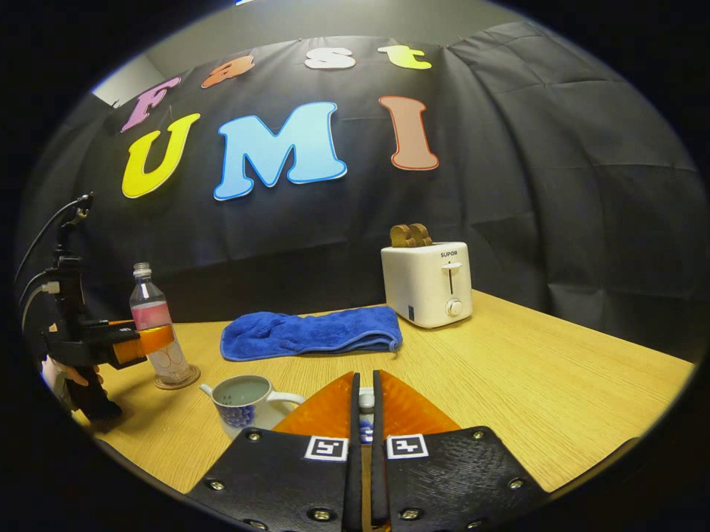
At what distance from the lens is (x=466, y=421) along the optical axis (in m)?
0.150

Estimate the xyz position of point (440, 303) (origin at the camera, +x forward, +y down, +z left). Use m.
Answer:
(0.391, 0.074, -0.150)

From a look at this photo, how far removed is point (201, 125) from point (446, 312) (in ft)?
3.088

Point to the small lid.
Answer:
[367,415]

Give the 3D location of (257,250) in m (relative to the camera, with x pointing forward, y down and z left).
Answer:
(0.592, -0.049, 0.259)

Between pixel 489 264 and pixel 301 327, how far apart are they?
0.575 m

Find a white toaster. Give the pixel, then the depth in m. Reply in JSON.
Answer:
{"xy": [428, 284], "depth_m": 0.392}

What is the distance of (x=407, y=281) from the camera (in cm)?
43.9

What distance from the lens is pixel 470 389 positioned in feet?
0.658

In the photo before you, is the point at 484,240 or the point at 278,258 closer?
the point at 278,258

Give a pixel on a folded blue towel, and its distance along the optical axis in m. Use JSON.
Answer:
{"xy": [310, 332], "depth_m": 0.408}

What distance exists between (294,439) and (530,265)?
709 millimetres

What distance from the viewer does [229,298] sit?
59.5 centimetres

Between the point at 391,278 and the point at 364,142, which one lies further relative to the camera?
the point at 364,142

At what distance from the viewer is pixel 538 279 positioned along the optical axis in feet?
1.687

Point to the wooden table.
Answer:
(555,383)

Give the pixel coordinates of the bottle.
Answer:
(151, 318)

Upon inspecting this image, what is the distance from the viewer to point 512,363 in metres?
0.223

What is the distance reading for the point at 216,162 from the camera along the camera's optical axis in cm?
55.2

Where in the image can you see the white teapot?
[247,403]

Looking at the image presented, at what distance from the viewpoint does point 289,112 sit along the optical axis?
0.580m

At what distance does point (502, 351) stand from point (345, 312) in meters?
0.323

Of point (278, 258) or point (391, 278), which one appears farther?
point (278, 258)
